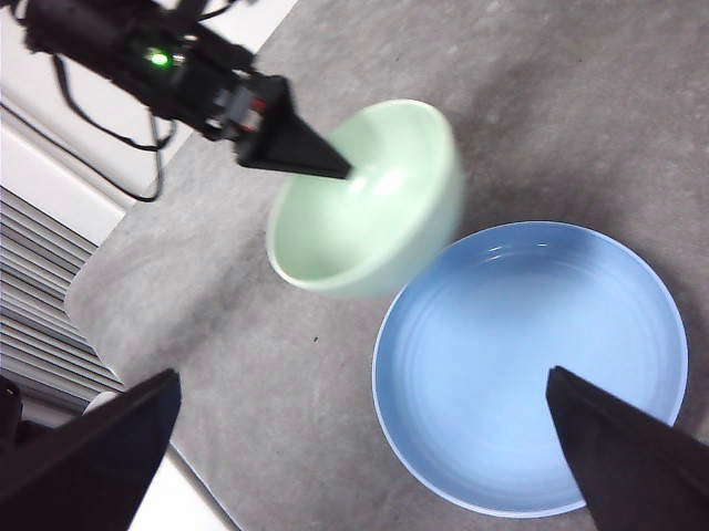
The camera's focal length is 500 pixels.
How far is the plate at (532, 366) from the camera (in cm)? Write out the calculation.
Real size ~ 19.6 cm
Opposite edges: (410, 473), (643, 260)
Size in the image = sqrt((643 - 410)**2 + (473 - 260)**2) = 316 px
Depth = focal length * real size / size in the image = 500 * 19.6 / 316 = 31.0 cm
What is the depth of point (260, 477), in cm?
40.0
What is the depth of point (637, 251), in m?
0.34
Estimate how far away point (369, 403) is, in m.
0.39
